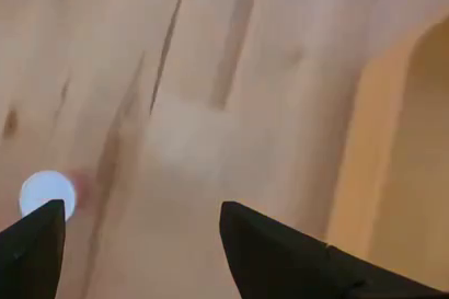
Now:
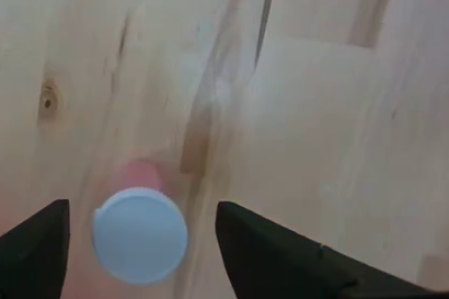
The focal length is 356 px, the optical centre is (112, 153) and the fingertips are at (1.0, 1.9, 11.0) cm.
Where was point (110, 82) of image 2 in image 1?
[54, 117]
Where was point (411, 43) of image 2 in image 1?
[246, 110]
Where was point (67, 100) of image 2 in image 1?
[24, 125]
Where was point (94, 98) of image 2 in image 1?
[43, 126]
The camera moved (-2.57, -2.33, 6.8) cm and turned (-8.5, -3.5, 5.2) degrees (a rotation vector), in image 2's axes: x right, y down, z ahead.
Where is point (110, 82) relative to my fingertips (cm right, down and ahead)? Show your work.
Same point in image 1: (54, 117)
Lens distortion: small
Corrected for the turn = (54, 117) rotated by (8.5, 3.5, -5.2) degrees = (69, 68)
Disparity in x = 69 - 110 = -41 px
Pixels from centre = 69 - 112 = -43 px
Depth = (focal length * move right - pixels from centre * move ahead) / disparity = (356 * (-2.57) - (-43) * 6.8) / (-41) = (-914.92 - (-292.4)) / (-41) = -622.52 / (-41) = 15.2 cm
Right of the camera = (x - centre x) * depth / focal length = (110 - 112) * 15.2 / 356 = -0.1 cm
Down from the camera = (y - centre y) * depth / focal length = (82 - 153) * 15.2 / 356 = -3.0 cm
Offset = (right, down, depth) - fingertips = (-0.1, -3.0, 15.2) - (1.0, 1.9, 11.0) = (-1.1, -4.9, 4.2) cm
Between the fingers? no
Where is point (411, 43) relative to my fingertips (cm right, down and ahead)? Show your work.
Same point in image 1: (246, 110)
Lens distortion: small
Corrected for the turn = (246, 110) rotated by (8.5, 3.5, -5.2) degrees = (269, 39)
Disparity in x = 269 - 411 = -142 px
Pixels from centre = 269 - 112 = 157 px
Depth = (focal length * move right - pixels from centre * move ahead) / disparity = (356 * (-2.57) - 157 * 6.8) / (-142) = (-914.92 - 1067.6) / (-142) = -1982.52 / (-142) = 14.0 cm
Right of the camera ~ 11.9 cm
Down from the camera ~ -4.4 cm
Offset = (right, down, depth) - fingertips = (11.9, -4.4, 14.0) - (1.0, 1.9, 11.0) = (10.9, -6.3, 3.0) cm
Between the fingers? no
